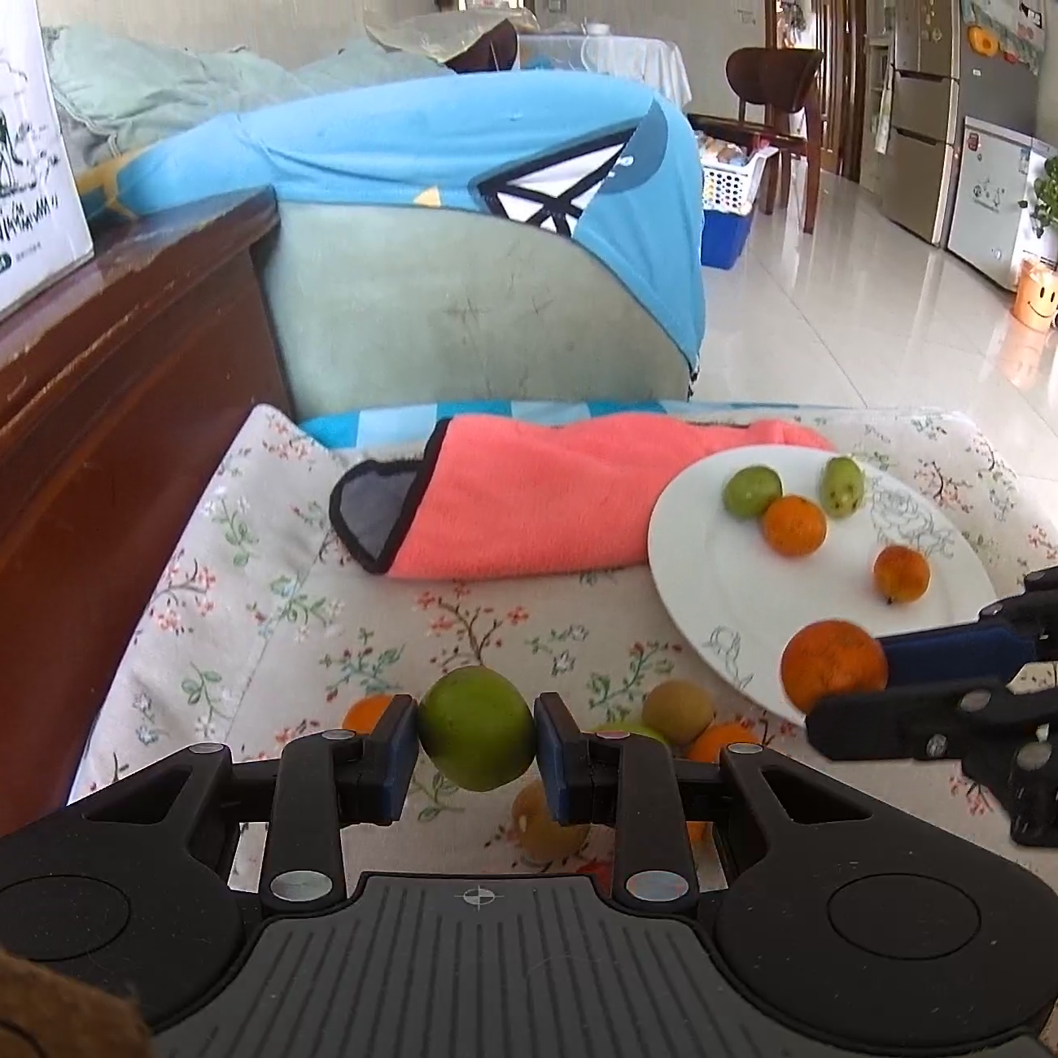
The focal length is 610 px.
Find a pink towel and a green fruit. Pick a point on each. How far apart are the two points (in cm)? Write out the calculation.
Pink towel: pixel (500, 497), depth ≈ 30.9 cm
Green fruit: pixel (473, 721), depth ≈ 14.0 cm
Offset across the image ≈ 7.2 cm
Depth offset = 30.9 − 14.0 = 16.9 cm
Straight-line distance = √(offset across the image² + depth offset²) = √(7.2² + 16.9²) = 18.4 cm
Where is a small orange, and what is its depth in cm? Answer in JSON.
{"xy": [830, 655], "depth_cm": 14.4}
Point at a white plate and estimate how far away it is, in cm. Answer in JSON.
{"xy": [735, 596], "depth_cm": 27.7}
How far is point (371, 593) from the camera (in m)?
0.311
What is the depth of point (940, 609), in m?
0.257
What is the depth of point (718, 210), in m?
1.434
